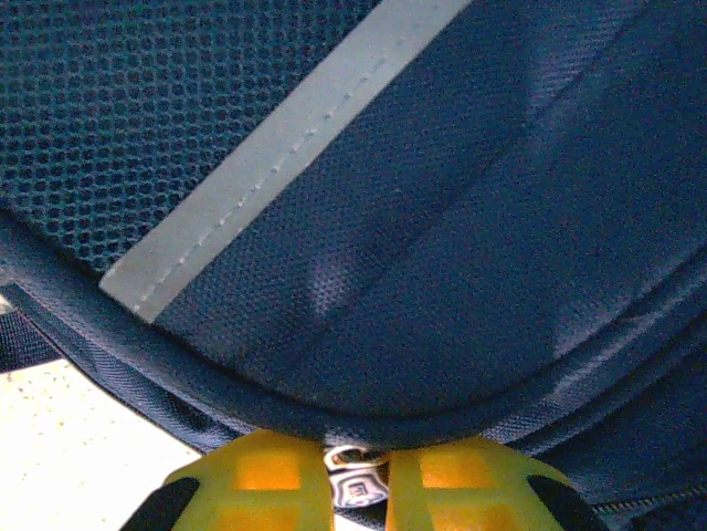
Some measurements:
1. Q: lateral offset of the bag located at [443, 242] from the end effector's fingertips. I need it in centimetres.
1.6 right
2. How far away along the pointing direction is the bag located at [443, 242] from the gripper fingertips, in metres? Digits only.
0.009
